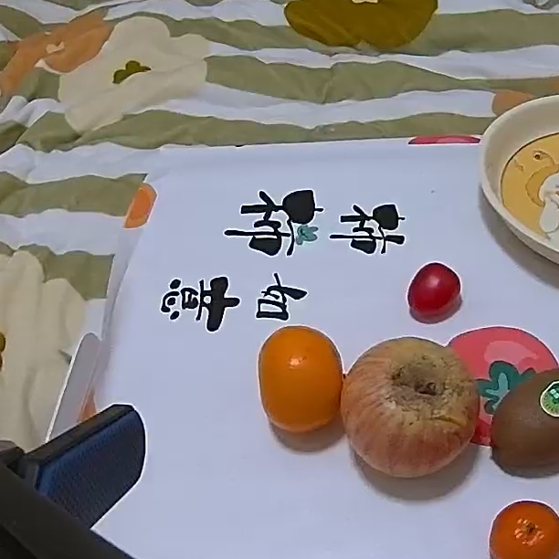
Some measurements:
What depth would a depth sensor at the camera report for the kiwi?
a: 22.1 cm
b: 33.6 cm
b

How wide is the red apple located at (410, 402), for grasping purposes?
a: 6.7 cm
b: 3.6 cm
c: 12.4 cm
a

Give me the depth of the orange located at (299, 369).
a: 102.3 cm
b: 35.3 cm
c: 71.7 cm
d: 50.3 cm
b

